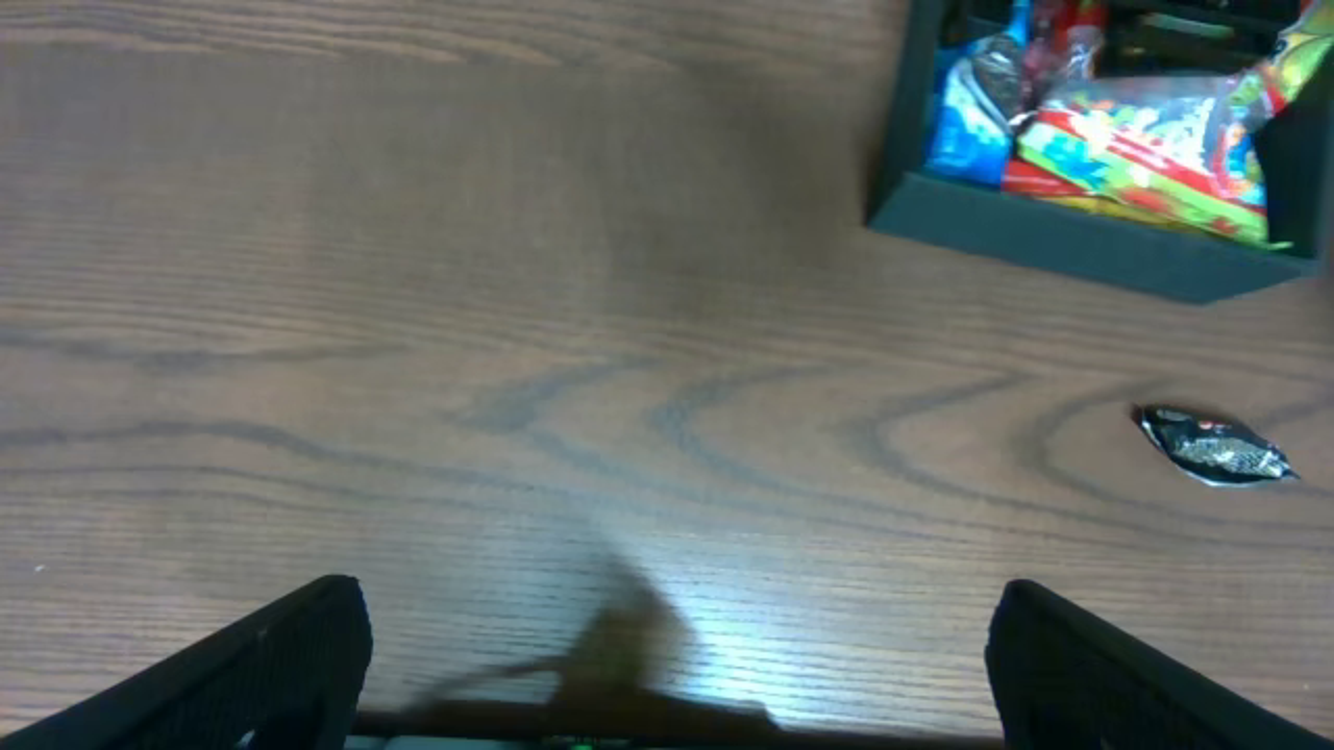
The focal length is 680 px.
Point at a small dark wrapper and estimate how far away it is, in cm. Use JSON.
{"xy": [1212, 446], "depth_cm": 37.0}
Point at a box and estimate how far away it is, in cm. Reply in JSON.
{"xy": [943, 211], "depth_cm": 35.2}
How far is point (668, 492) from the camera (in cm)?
38.2
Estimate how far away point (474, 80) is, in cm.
41.3
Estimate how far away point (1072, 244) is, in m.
0.357
